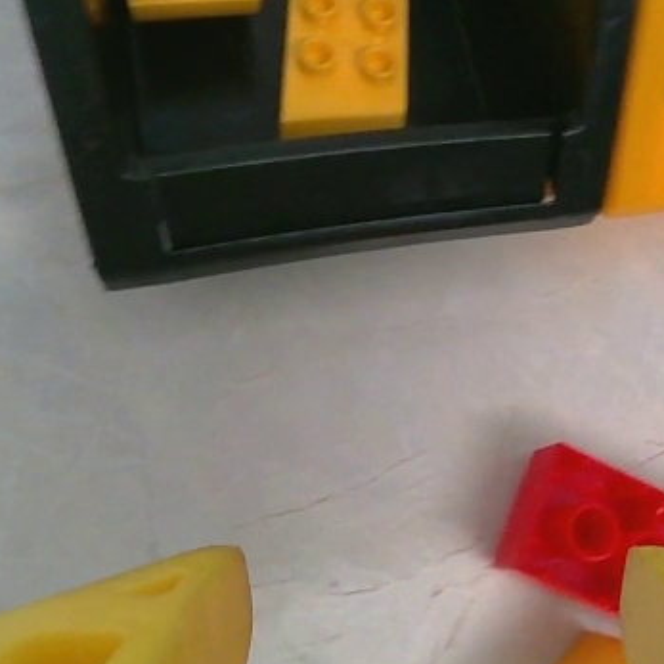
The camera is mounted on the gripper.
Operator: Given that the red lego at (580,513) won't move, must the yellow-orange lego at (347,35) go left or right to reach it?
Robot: Right
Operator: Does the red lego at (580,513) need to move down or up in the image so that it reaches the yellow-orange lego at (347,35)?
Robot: Up
